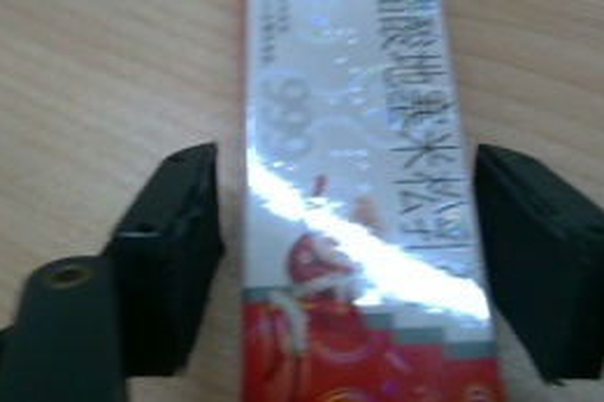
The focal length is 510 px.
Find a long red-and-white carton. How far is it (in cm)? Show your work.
Pixel: (349, 80)
Edges: (245, 148), (463, 148)
Span in pixels = 463 - 245 = 218 px
Physical span ≈ 3.5 cm
Depth = focal length × physical span / span in pixels = 510 × 3.5 / 218 = 8.2 cm
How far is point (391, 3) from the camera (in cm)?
9.2
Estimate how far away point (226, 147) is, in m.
0.118
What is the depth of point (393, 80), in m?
0.085
